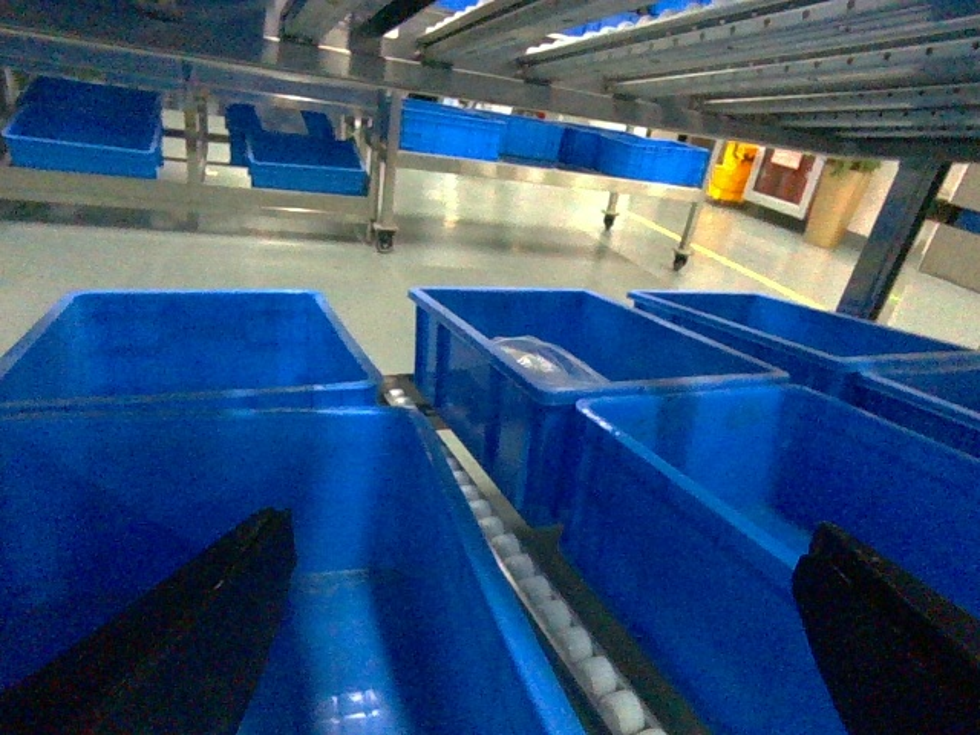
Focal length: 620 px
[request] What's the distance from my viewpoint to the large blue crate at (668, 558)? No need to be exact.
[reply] 49 centimetres
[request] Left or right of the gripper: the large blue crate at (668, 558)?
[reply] right
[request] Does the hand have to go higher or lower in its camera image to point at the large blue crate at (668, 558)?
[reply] down
